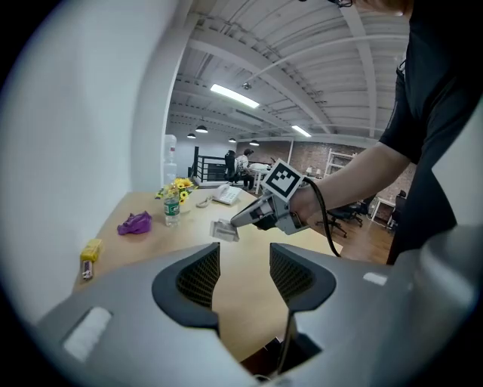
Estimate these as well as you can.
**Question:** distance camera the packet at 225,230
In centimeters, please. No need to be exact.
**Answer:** 26 centimetres.

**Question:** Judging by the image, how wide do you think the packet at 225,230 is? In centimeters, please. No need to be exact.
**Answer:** 5 centimetres.

